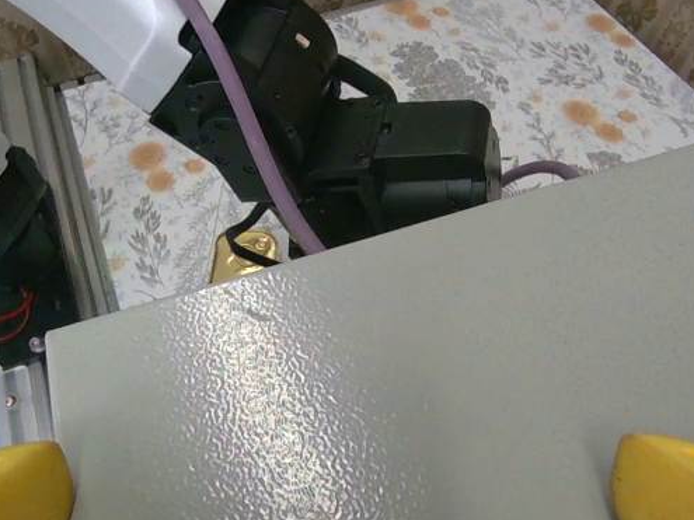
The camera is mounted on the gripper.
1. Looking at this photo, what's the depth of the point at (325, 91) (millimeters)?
That's 270 mm.
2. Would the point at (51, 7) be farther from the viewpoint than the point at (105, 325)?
yes
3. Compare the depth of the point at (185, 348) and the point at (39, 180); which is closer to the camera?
Closer: the point at (185, 348)
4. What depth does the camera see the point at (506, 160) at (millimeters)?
The depth is 601 mm.
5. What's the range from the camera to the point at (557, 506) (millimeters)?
Approximately 97 mm.
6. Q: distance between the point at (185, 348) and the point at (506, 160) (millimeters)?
That's roughly 548 mm.
